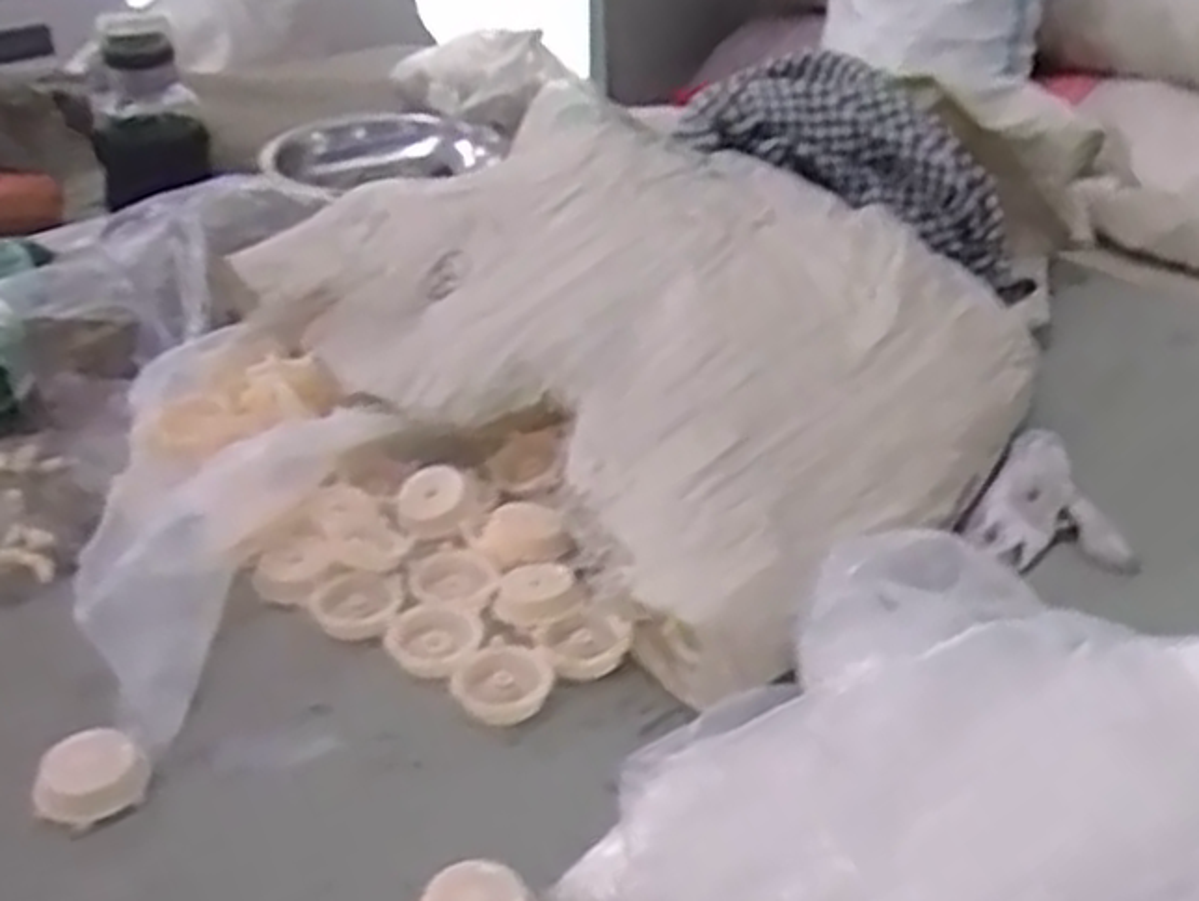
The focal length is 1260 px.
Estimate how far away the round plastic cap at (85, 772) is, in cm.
63.1
